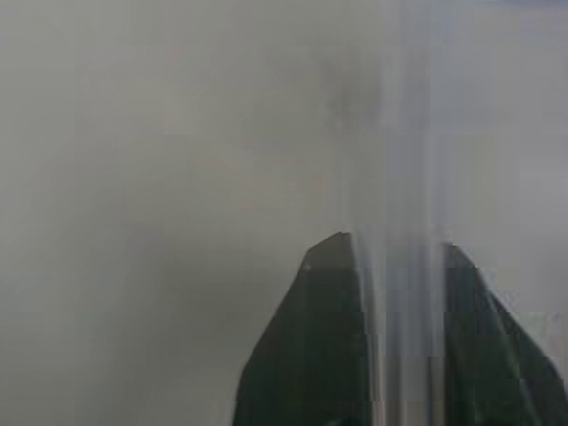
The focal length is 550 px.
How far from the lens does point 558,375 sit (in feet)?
0.216

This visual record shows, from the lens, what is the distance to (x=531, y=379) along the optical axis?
6.4cm

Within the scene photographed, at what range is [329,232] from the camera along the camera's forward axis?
11.0cm

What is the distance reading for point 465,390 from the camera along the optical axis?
0.063 m

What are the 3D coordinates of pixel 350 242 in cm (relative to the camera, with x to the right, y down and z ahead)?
(1.0, 0.4, 8.3)

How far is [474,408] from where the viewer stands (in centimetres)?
6.1

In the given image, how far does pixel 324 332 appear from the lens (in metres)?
0.069

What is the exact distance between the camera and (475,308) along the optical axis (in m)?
0.072

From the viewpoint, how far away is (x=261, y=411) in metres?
0.063

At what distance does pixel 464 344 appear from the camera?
68 millimetres
